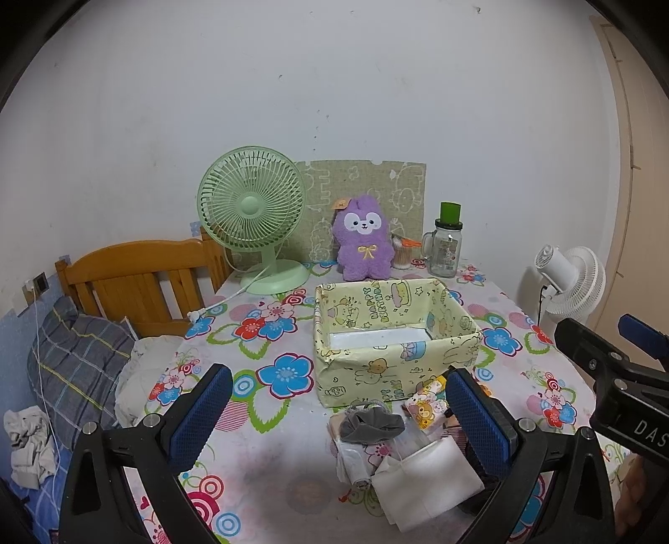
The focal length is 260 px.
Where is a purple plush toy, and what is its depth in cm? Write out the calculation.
Location: (365, 240)
Edges: (338, 243), (389, 234)
Size in the image = sqrt((389 - 338)^2 + (243 - 234)^2) = 52 px
Physical size: about 12.9 cm
Distance = focal length * physical size / size in the image = 260 * 12.9 / 52 = 64.5 cm
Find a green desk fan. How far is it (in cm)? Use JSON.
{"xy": [255, 218], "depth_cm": 45.3}
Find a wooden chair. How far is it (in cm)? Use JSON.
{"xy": [134, 280], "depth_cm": 69.7}
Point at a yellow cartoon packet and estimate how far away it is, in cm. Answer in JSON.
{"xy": [426, 404], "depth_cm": 25.6}
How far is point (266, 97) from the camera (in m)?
0.51
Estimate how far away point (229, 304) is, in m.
0.54
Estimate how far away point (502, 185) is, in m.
0.64
